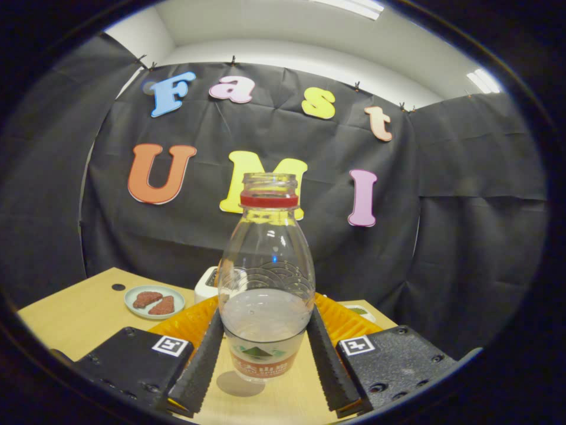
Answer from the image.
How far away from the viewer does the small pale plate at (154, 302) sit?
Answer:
16.8in.
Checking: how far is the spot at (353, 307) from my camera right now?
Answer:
24.4in.
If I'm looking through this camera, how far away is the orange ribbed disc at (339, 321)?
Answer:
3.5in.
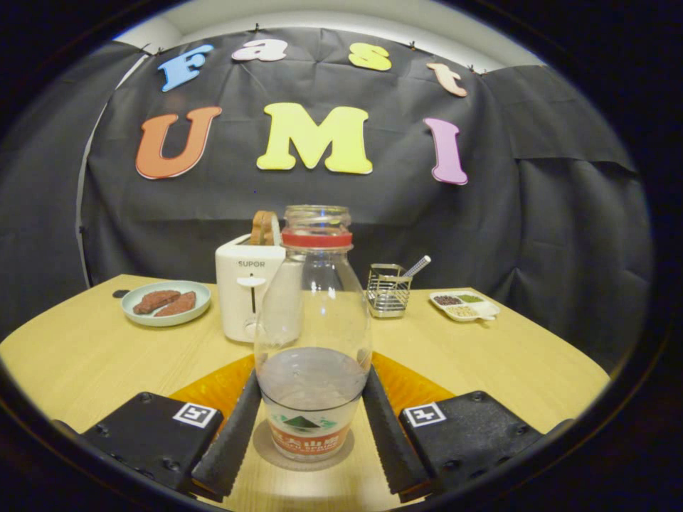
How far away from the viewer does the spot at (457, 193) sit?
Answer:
28.2in.
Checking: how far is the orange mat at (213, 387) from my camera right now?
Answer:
3.2in.
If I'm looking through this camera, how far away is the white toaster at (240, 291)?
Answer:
10.1in.
